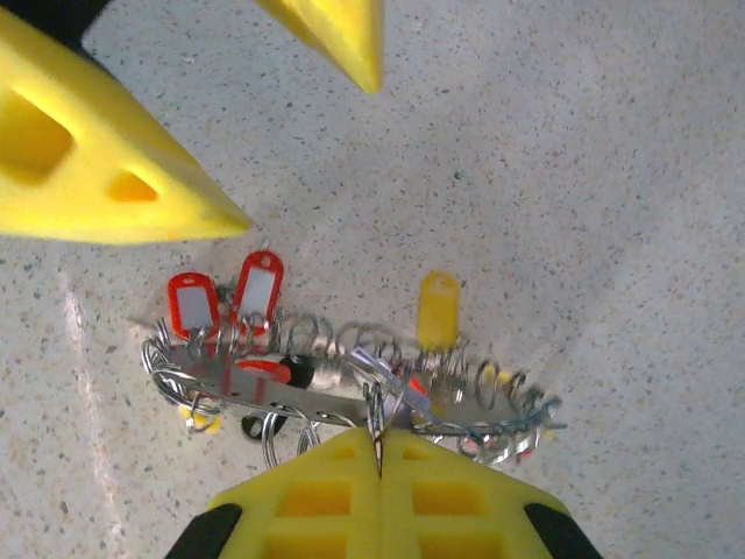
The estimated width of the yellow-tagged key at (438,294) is 2 centimeters.
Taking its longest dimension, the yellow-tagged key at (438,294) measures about 4 centimeters.
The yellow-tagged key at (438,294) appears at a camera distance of 26 centimeters.
